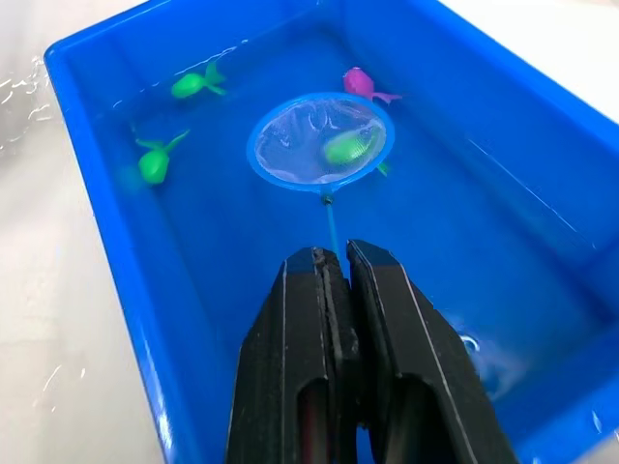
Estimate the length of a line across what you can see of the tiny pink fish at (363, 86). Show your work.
True size ~ 3.4 cm
Opposite edges: (345, 74), (388, 103)
Size in pixels = sqrt((388 - 345)**2 + (103 - 74)**2) = 52 px
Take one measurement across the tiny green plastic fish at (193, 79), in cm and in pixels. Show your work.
True size ~ 3.3 cm
Opposite edges: (177, 81), (224, 78)
Size in pixels = sqrt((224 - 177)**2 + (81 - 78)**2) = 47 px
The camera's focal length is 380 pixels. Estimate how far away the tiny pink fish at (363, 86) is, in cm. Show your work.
Depth = focal length * true size / size in pixels = 380 * 3.4 / 52 = 24.8 cm
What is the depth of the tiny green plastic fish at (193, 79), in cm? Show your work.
Depth = focal length * true size / size in pixels = 380 * 3.3 / 47 = 26.7 cm
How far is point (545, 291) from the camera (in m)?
0.169
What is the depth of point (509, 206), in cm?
18.9
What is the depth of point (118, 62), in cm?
24.1
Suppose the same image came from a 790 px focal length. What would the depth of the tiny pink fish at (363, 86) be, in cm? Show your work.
Depth = focal length * true size / size in pixels = 790 * 3.4 / 52 = 51.7 cm
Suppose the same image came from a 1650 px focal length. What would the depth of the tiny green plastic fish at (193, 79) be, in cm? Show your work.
Depth = focal length * true size / size in pixels = 1650 * 3.3 / 47 = 115.9 cm
